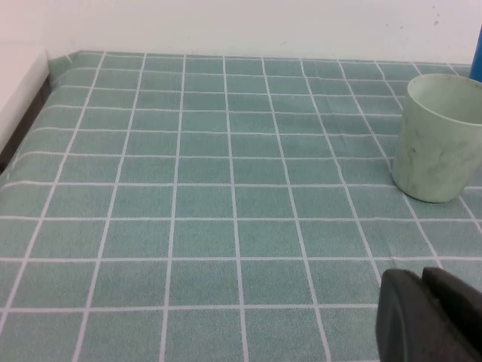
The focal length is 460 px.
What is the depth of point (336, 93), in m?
0.526
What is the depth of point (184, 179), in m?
0.390
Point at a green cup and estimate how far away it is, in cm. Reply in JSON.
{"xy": [440, 139], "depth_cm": 33.8}
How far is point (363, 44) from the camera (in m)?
0.590
